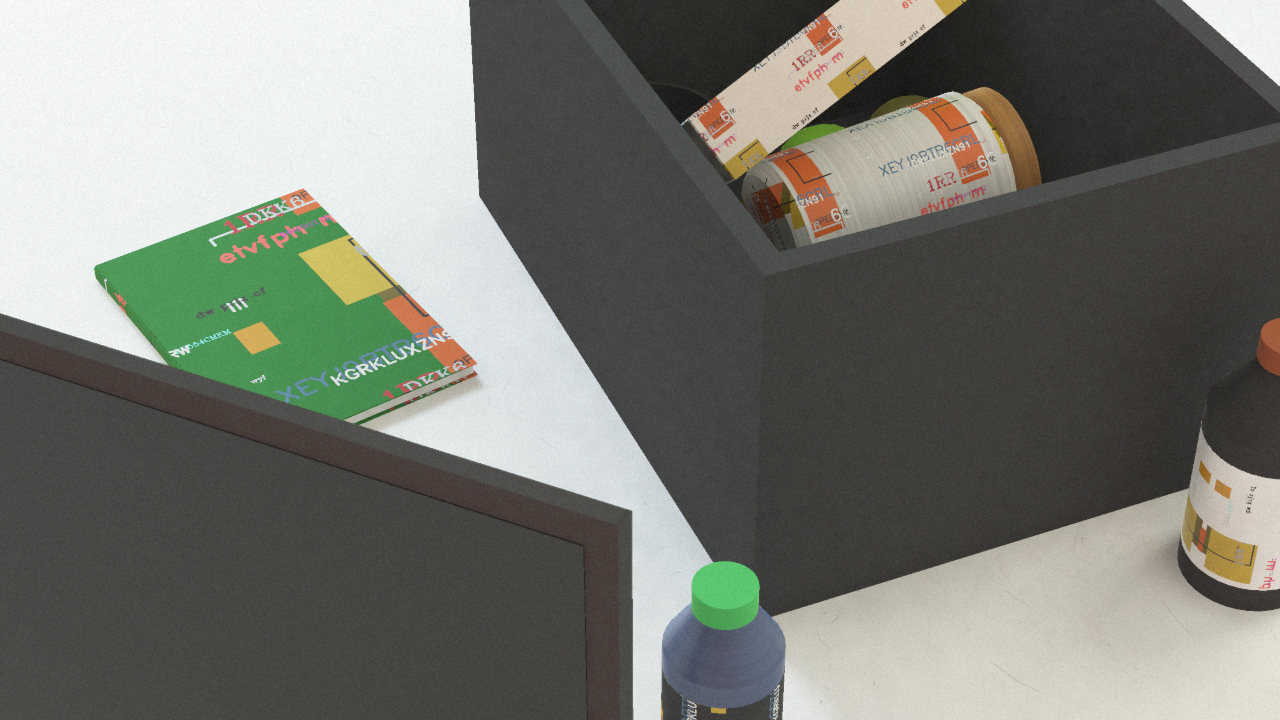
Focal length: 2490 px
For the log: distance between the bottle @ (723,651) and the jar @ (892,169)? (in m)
0.29 m
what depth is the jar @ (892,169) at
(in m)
1.26 m
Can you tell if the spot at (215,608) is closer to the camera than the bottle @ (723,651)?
yes
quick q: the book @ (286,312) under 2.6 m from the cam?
yes
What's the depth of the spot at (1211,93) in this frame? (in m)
1.26 m
